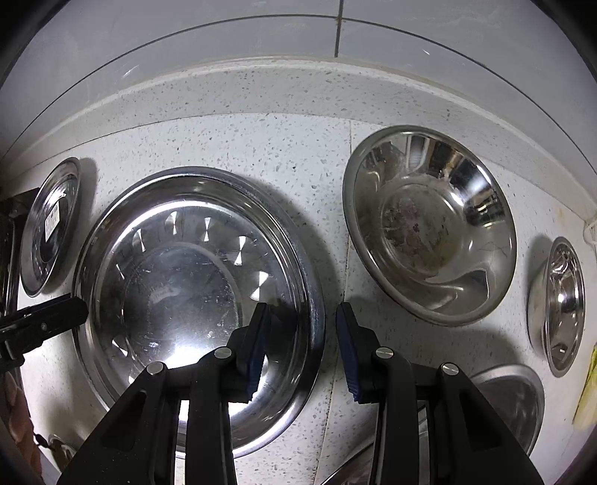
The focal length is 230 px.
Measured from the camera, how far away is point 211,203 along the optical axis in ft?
0.488

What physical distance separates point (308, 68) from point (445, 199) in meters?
0.150

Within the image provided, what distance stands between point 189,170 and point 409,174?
0.161 m

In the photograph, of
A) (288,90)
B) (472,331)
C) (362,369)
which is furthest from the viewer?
(288,90)

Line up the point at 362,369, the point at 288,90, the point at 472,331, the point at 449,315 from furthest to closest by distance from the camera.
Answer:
the point at 288,90 > the point at 472,331 > the point at 449,315 > the point at 362,369

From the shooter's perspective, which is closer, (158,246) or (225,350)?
(225,350)

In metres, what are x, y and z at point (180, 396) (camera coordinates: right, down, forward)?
(-0.044, 0.053, 0.064)

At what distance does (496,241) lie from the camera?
0.117 meters

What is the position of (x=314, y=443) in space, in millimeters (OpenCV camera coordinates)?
(10, 127, 113)

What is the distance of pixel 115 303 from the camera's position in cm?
13.5

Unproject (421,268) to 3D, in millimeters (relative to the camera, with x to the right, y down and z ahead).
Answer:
(83, 11, 142)

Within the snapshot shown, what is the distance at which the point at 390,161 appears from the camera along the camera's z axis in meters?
0.143

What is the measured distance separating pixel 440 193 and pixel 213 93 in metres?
0.215

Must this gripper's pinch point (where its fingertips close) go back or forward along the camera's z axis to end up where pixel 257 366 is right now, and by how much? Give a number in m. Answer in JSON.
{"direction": "back", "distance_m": 0.046}

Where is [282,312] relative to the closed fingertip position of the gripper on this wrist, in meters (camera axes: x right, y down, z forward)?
(-0.011, 0.000, 0.006)

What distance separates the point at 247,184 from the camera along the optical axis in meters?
0.142

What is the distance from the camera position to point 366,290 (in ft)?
0.459

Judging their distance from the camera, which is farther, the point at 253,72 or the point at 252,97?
the point at 252,97

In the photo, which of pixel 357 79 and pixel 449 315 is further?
pixel 357 79

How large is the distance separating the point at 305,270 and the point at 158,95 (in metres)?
0.224

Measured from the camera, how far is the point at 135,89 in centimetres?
14.5

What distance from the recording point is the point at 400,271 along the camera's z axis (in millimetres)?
137

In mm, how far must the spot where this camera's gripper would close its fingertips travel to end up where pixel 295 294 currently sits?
13

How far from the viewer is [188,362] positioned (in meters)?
0.127

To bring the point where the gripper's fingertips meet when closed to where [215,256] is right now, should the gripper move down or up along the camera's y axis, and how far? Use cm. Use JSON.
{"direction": "up", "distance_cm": 3.4}

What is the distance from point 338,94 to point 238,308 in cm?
18.4

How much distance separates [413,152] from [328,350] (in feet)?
0.490
